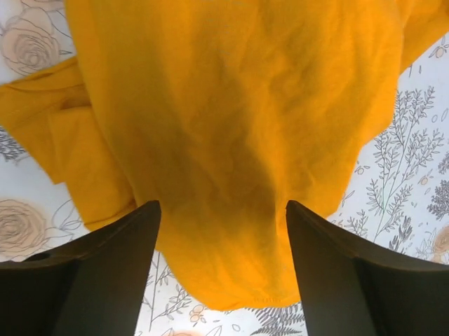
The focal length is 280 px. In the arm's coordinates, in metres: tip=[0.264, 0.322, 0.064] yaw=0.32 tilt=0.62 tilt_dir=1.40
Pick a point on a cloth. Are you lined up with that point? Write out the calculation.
Cloth: pixel (206, 119)
Going straight down, the gripper lands at: (222, 206)
Gap right in the picture ≈ -0.010 m
Gap up in the picture ≈ 0.047 m
Picture right, in the arm's axes = (cos(yaw), sin(yaw)) = (cos(0.32), sin(0.32)) = (0.949, 0.315)
Picture up, in the arm's axes = (-sin(yaw), cos(yaw)) = (-0.315, 0.949)
Move = gap right × picture right + gap up × picture up = -0.010 × (0.949, 0.315) + 0.047 × (-0.315, 0.949) = (-0.024, 0.041) m
Target = tip + move = (0.264, 0.322) + (-0.024, 0.041) = (0.240, 0.363) m
Distance to move = √((-0.024)² + 0.041²) = 0.048 m
Lined up (within 0.02 m)? 0.048 ≥ 0.02, so no
